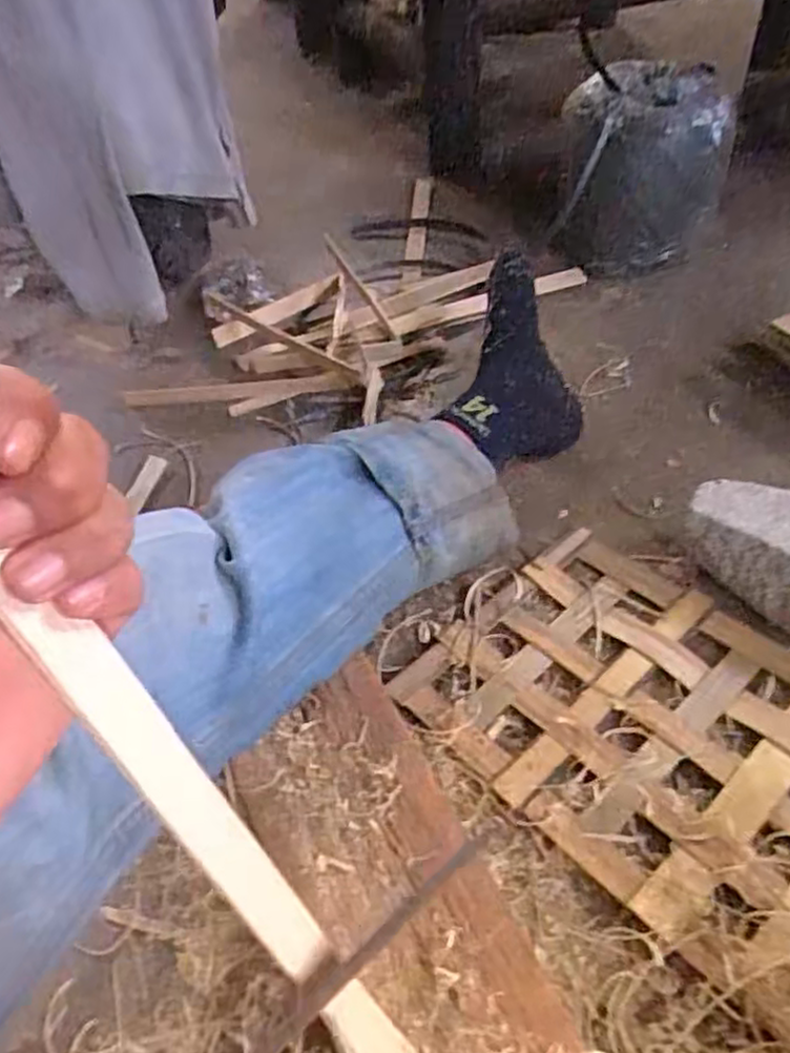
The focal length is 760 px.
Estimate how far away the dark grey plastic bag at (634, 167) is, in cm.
89.6
